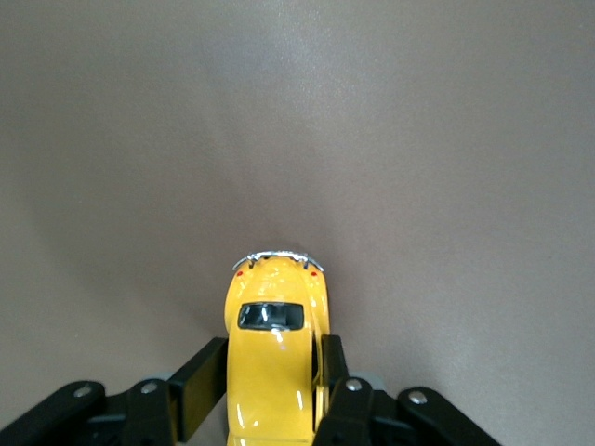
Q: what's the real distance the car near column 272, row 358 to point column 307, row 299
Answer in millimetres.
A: That's roughly 27 mm.
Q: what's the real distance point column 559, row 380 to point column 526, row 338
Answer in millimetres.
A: That's roughly 24 mm.
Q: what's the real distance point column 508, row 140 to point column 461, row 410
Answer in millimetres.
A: That's roughly 128 mm.
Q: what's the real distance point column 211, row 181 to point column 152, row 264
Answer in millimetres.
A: That's roughly 51 mm.
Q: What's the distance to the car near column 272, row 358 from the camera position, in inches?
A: About 5.5 in.
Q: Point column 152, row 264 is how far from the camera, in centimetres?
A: I'd say 17.8 cm.
